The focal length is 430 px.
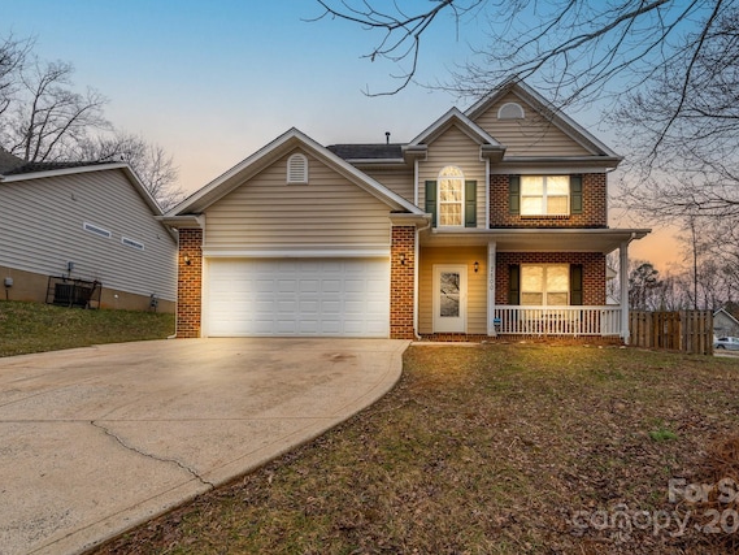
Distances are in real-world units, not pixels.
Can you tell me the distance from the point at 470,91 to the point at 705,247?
396 centimetres

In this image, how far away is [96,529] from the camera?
7.86 ft

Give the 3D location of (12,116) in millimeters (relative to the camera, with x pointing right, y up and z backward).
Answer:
(-21668, 9804, -26922)

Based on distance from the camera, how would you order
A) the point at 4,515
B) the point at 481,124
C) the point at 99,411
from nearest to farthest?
1. the point at 4,515
2. the point at 99,411
3. the point at 481,124

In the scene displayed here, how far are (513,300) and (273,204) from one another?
7695 millimetres

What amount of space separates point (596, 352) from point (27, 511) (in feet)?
29.0

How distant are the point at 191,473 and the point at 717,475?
3.70 metres

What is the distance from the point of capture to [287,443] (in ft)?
11.5

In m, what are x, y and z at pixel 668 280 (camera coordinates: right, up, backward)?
(40.96, -0.33, -56.85)

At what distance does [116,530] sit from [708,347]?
1200cm

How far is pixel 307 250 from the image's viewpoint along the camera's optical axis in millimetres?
11148

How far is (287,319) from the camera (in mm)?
11178

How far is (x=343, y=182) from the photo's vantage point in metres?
11.2

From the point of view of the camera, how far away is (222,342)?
1017cm

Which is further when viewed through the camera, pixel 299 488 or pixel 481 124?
pixel 481 124

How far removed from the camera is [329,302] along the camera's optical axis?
11069 mm

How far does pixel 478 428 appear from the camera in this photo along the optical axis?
12.7 feet

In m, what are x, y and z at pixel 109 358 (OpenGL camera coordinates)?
(-4.66, -1.45, -7.90)

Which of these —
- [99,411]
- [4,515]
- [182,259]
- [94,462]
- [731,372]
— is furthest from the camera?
[182,259]

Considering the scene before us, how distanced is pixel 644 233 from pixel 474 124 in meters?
5.75

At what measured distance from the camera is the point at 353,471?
310cm

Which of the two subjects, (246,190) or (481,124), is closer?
(246,190)
